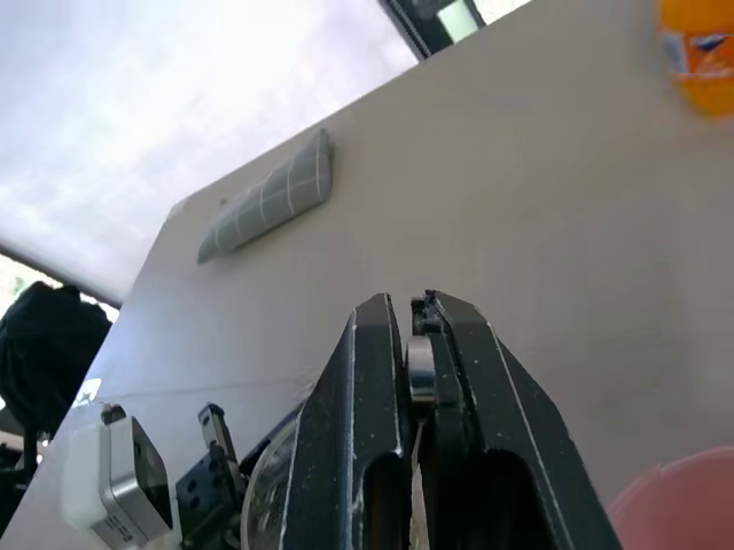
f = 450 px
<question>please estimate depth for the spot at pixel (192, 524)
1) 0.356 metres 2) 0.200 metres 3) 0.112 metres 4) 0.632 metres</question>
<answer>2) 0.200 metres</answer>
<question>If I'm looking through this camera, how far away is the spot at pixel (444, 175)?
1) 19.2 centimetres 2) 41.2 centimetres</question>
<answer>2) 41.2 centimetres</answer>
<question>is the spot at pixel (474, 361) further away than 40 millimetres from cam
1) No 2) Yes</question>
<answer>2) Yes</answer>
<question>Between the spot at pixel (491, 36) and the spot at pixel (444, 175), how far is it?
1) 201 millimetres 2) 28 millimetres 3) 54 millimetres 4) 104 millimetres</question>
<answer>1) 201 millimetres</answer>
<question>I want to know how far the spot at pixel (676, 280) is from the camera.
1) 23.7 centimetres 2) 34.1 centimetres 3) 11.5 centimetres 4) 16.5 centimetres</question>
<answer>1) 23.7 centimetres</answer>
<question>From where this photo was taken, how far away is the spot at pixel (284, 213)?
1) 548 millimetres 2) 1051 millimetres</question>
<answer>1) 548 millimetres</answer>
